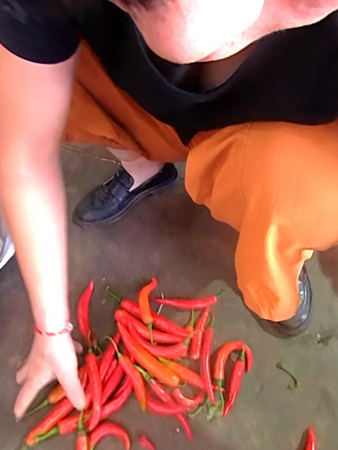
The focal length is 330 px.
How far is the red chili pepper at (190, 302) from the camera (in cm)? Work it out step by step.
Endpoints: (154, 301), (217, 299)
True span ~ 11.2 cm
Span in the image = sqrt((217 - 154)**2 + (301 - 299)**2) = 63 px
Distance from the camera = focal length * true span / span in the image = 330 * 11.2 / 63 = 58.7 cm
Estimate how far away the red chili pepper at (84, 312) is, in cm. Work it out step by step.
Endpoints: (90, 281), (87, 344)
True span ~ 10.8 cm
Span in the image = sqrt((90 - 87)**2 + (344 - 281)**2) = 63 px
Distance from the camera = focal length * true span / span in the image = 330 * 10.8 / 63 = 56.6 cm
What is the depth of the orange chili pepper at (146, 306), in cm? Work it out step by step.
Endpoints: (155, 278), (151, 342)
True span ~ 11.0 cm
Span in the image = sqrt((155 - 151)**2 + (342 - 278)**2) = 64 px
Distance from the camera = focal length * true span / span in the image = 330 * 11.0 / 64 = 56.7 cm
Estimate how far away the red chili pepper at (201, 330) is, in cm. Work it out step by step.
Endpoints: (204, 307), (192, 358)
True span ~ 8.8 cm
Span in the image = sqrt((204 - 192)**2 + (358 - 307)**2) = 52 px
Distance from the camera = focal length * true span / span in the image = 330 * 8.8 / 52 = 55.8 cm
